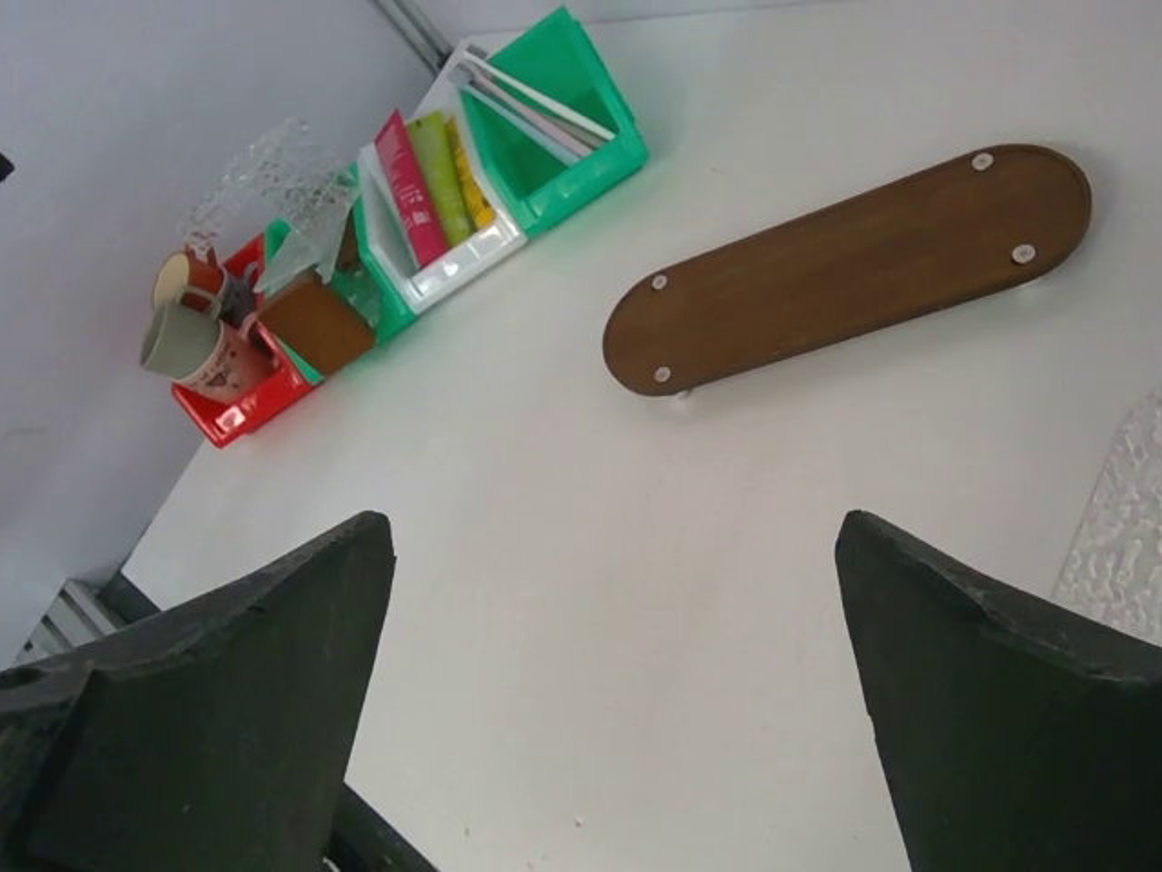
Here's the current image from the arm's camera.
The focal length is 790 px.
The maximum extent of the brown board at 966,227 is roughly 30.5 centimeters.
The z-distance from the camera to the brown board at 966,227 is 45.4 centimeters.
